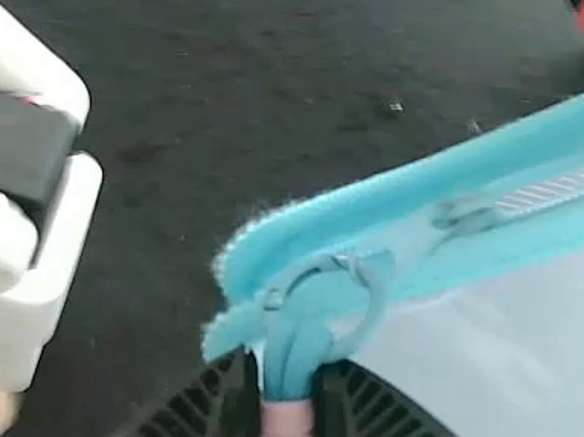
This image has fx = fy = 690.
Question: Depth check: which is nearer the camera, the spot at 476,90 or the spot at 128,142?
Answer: spot at 128,142

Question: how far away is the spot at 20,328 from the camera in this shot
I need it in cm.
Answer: 16.3

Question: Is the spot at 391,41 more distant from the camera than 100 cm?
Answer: no

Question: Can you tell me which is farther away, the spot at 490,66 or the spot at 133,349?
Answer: spot at 490,66

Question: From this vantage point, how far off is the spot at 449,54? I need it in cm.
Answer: 48.7

